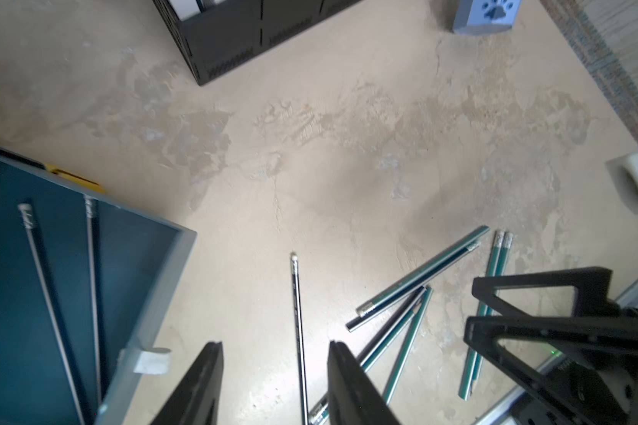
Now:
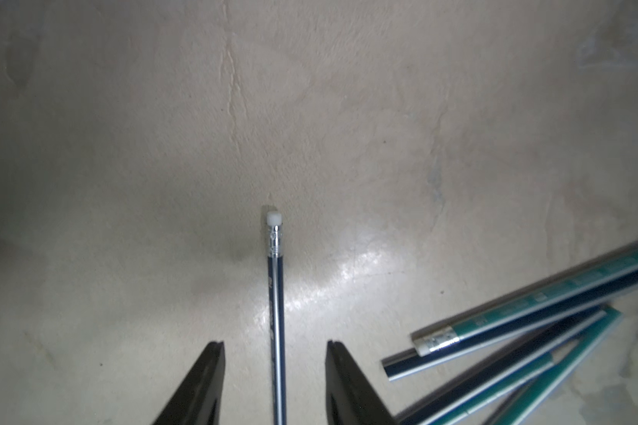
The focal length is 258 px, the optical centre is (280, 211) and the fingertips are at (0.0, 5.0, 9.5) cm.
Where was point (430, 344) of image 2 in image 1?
[364, 311]
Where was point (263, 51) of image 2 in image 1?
[287, 197]
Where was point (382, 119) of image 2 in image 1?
[331, 218]
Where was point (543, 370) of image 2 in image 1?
[411, 318]
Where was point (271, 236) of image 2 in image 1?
[293, 264]
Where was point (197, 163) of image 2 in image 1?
[263, 237]
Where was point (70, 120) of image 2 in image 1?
[212, 222]
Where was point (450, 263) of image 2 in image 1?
[365, 273]
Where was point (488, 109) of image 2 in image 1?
[367, 214]
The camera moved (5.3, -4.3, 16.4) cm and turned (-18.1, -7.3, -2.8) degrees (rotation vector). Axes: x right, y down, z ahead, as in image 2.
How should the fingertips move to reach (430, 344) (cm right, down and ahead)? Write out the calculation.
In image 1: (364, 311)
Lens distortion: small
Without the rotation = (364, 311) rotated by (18.1, 7.3, 2.8) degrees = (392, 232)
Parallax in y = 232 - 344 = -112 px
Pixels from centre = 232 - 211 = 21 px
Depth = (focal length · move down - pixels from centre · move ahead) / parallax = (258 · (-4.3) - 21 · 16.4) / (-112) = (-1109.4 - 344.4) / (-112) = -1453.8 / (-112) = 13.0 cm
Right of the camera ≈ 7.6 cm
Down from the camera ≈ 6.3 cm
Offset = (right, down, depth) - fingertips = (7.6, 6.3, 13.0) - (0.0, 5.0, 9.5) = (7.6, 1.3, 3.5) cm
Is that point where the fingertips would close? no
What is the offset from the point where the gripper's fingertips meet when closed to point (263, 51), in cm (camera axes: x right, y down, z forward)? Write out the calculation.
In image 1: (287, 197)
Lens distortion: small
Without the rotation = (287, 197) rotated by (18.1, 7.3, 2.8) degrees = (325, 111)
Parallax in x = 325 - 263 = 62 px
Pixels from centre = 325 - 280 = 45 px
Depth = (focal length · move right - pixels from centre · move ahead) / parallax = (258 · 5.3 - 45 · 16.4) / 62 = (1367.4 - 738) / 62 = 629.4 / 62 = 10.2 cm
Right of the camera ≈ -0.7 cm
Down from the camera ≈ -5.9 cm
Offset = (right, down, depth) - fingertips = (-0.7, -5.9, 10.2) - (0.0, 5.0, 9.5) = (-0.7, -10.9, 0.7) cm
Is that point where the fingertips would close? no
